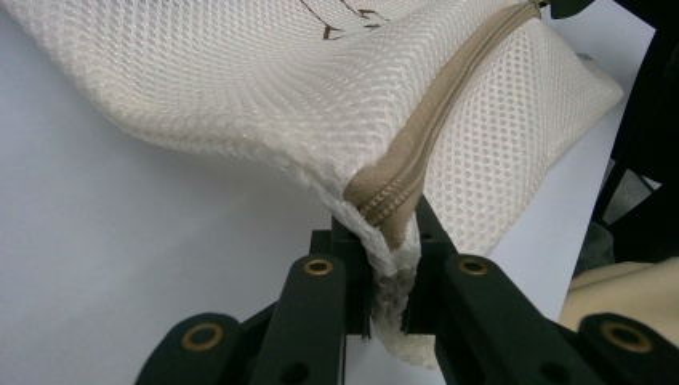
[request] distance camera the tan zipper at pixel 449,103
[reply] approximately 11.9 cm
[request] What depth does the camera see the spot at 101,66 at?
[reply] approximately 10.3 cm
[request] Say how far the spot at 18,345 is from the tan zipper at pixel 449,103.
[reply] approximately 14.3 cm
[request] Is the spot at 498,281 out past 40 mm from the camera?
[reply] yes
